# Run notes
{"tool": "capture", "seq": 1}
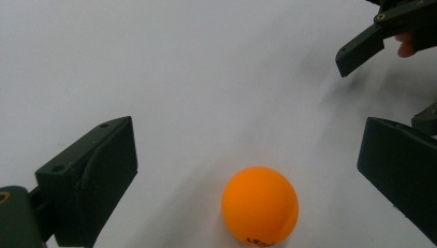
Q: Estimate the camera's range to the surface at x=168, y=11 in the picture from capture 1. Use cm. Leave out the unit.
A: 25.3
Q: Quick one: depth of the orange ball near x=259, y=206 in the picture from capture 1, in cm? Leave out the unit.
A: 10.7
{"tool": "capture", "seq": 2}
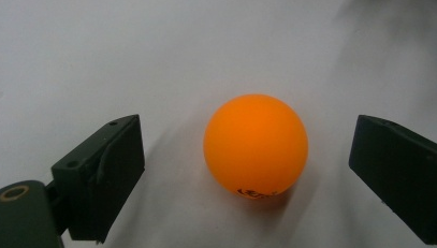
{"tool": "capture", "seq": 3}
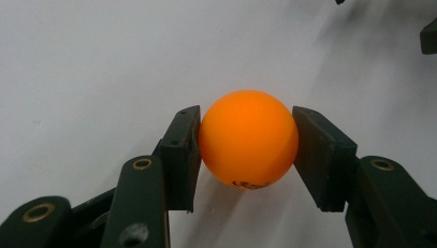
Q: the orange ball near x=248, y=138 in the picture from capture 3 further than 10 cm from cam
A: No
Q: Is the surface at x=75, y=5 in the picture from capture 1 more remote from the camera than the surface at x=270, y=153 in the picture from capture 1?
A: Yes
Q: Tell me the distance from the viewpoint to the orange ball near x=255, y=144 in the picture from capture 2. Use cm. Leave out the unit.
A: 7.5
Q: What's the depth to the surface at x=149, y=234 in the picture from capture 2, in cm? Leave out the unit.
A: 9.5
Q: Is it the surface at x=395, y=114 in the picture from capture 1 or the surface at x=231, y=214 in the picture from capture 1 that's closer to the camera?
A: surface at x=231, y=214 in the picture from capture 1
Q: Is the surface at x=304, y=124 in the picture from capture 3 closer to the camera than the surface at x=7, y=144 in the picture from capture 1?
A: Yes
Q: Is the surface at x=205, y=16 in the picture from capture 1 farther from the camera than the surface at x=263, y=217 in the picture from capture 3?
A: Yes
